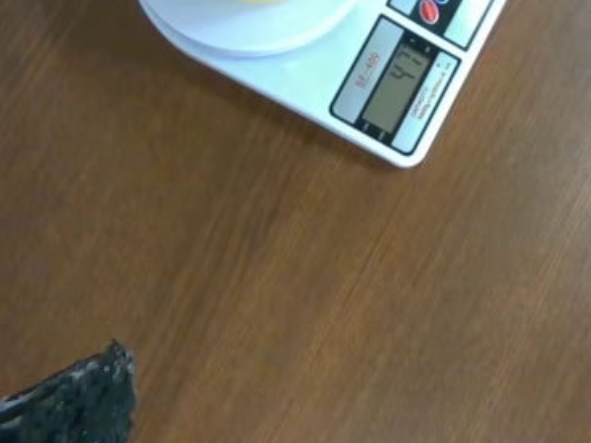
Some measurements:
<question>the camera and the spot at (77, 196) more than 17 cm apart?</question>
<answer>yes</answer>
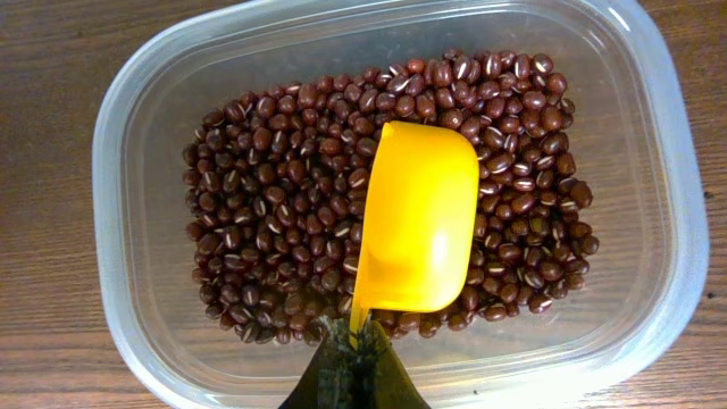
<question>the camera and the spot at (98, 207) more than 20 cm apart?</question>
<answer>no</answer>
